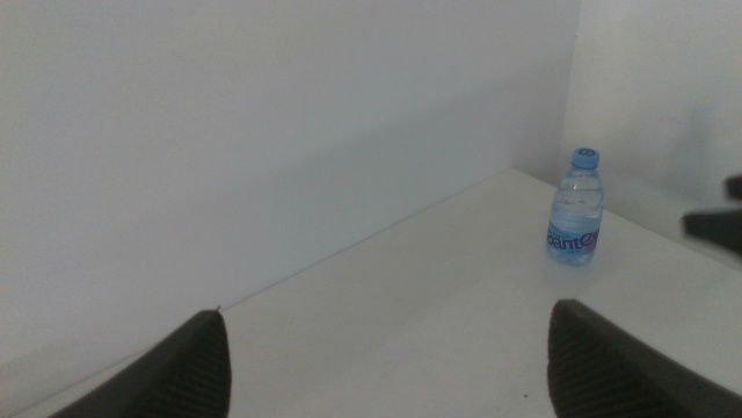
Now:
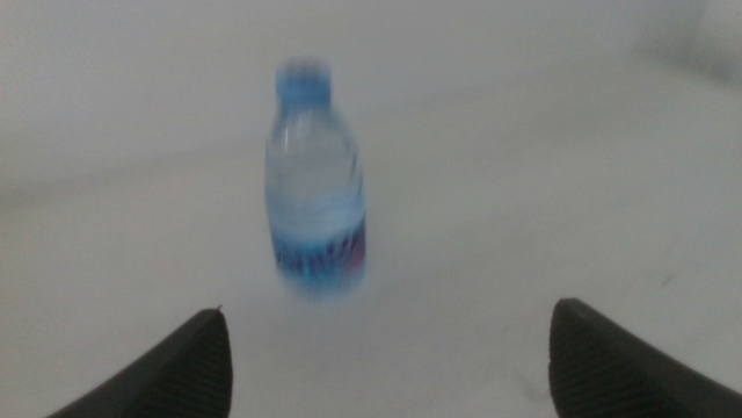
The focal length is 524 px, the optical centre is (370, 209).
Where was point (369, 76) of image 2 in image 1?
[312, 219]
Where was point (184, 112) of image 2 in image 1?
[172, 284]
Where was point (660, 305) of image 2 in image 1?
[535, 400]
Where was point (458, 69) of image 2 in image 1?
[382, 194]
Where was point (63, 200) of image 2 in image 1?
[84, 370]
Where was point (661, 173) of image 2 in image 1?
[540, 272]
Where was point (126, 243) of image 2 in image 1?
hidden
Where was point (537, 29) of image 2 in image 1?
[440, 151]
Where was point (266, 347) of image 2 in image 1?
out of view
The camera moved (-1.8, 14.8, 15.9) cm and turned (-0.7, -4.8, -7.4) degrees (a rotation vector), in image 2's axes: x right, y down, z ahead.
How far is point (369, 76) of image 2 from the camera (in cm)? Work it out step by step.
In image 1: (312, 219)
Lens distortion: small
Without the rotation = (312, 219) rotated by (0.7, 4.8, 7.4) degrees = (356, 208)
Disparity in y = 208 - 76 = 132 px
Pixels from centre = 208 - 209 = -1 px
Depth = (focal length × move down - pixels from centre × move ahead) / disparity = (524 × 14.8 - (-1) × 15.9) / 132 = (7755.2 - (-15.9)) / 132 = 7771.1 / 132 = 58.9 cm
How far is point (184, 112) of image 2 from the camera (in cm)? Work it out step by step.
In image 1: (172, 284)
Lens distortion: small
Without the rotation = (172, 284) rotated by (0.7, 4.8, 7.4) degrees = (214, 253)
Disparity in y = 253 - 112 = 141 px
Pixels from centre = 253 - 209 = 44 px
Depth = (focal length × move down - pixels from centre × move ahead) / disparity = (524 × 14.8 - 44 × 15.9) / 141 = (7755.2 - 699.6) / 141 = 7055.6 / 141 = 50.0 cm
